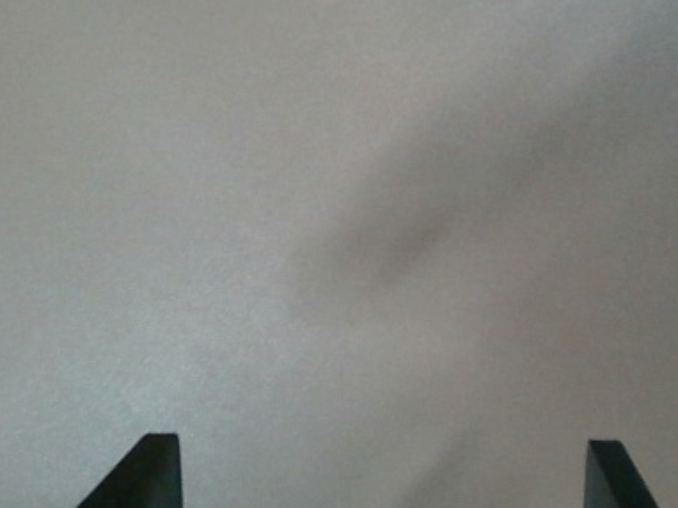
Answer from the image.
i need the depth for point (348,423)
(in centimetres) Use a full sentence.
Looking through the camera, point (348,423) is about 25.7 cm away.
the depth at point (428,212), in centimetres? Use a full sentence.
In this image, the depth of point (428,212) is roughly 24.3 cm.
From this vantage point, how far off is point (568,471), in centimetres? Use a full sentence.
Point (568,471) lies at roughly 25.0 cm from the camera.
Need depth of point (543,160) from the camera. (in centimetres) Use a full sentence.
In this image, the depth of point (543,160) is roughly 23.5 cm.
